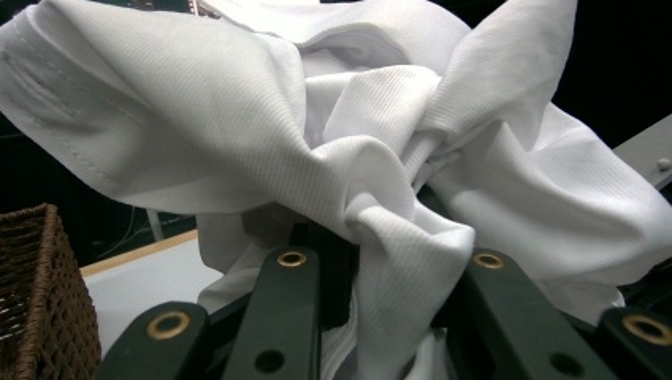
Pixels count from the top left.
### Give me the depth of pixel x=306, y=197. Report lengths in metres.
0.076

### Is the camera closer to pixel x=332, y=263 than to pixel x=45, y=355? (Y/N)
Y.

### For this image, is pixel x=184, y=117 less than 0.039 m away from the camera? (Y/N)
N.

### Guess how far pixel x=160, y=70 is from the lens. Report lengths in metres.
0.075

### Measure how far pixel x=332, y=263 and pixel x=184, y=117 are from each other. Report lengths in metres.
0.046

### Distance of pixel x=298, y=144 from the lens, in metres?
0.072

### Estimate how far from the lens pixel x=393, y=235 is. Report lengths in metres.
0.069

